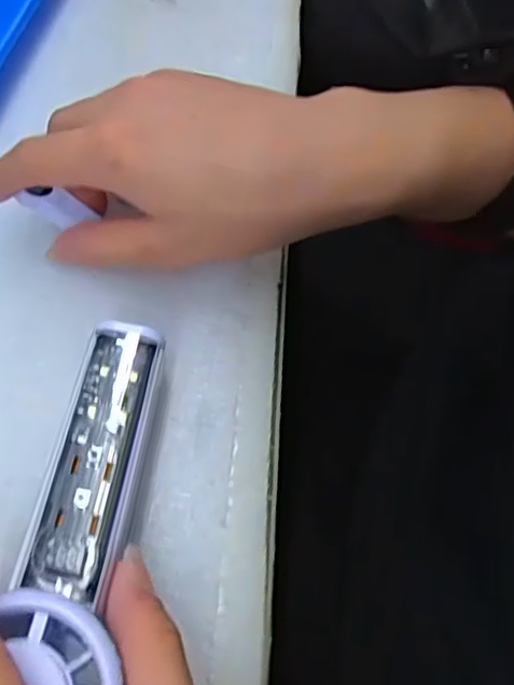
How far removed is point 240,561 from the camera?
0.900ft

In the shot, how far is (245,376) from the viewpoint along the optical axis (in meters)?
0.298

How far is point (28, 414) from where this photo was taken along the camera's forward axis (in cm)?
28.9

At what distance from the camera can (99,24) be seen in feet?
1.227

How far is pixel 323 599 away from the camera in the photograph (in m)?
0.380

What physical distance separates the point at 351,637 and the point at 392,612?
0.024 meters

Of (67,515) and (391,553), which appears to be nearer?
(67,515)

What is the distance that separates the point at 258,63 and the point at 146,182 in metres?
0.161

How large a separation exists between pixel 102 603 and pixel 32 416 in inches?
3.63

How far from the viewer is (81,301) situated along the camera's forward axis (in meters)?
0.307

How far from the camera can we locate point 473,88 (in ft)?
0.982

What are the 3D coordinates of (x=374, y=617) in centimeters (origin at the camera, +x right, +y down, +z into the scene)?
(5.7, 13.3, 37.4)

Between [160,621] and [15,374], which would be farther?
[15,374]

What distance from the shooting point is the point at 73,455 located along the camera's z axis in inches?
9.73

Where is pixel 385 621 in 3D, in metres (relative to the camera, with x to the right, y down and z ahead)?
(0.062, 0.134, 0.372)

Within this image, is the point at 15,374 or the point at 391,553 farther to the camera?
the point at 391,553

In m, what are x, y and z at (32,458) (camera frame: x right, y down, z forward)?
(-0.092, 0.045, 0.282)

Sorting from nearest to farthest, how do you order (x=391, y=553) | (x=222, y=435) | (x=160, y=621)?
(x=160, y=621)
(x=222, y=435)
(x=391, y=553)

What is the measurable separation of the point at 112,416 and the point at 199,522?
57 mm

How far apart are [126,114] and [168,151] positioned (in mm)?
25

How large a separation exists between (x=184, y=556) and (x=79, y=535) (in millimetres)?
52

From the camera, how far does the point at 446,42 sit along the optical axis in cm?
29.4

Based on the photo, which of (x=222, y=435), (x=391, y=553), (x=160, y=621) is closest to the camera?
(x=160, y=621)
